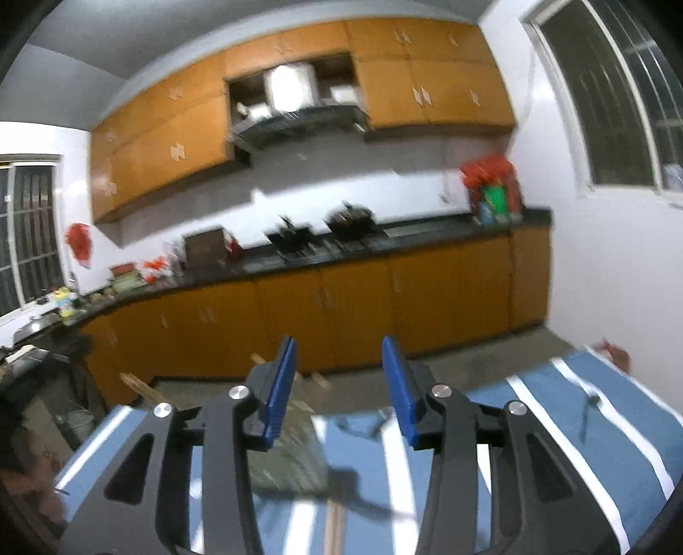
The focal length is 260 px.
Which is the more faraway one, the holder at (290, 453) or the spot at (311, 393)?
The spot at (311, 393) is farther.
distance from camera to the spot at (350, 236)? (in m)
1.642 m or so.
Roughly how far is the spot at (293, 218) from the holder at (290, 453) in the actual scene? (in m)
About 1.849 m.
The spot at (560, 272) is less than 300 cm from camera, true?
yes
